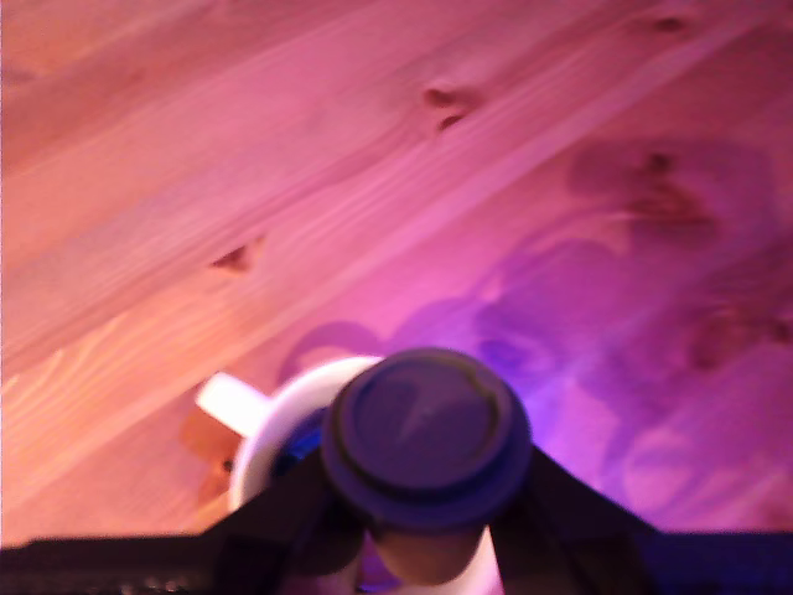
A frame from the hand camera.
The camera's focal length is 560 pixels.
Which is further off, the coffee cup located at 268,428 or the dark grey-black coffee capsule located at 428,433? The coffee cup.
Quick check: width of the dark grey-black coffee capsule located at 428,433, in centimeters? Approx. 3.1 cm.
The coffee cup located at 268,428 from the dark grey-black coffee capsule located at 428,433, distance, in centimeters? Approx. 9.8 cm.
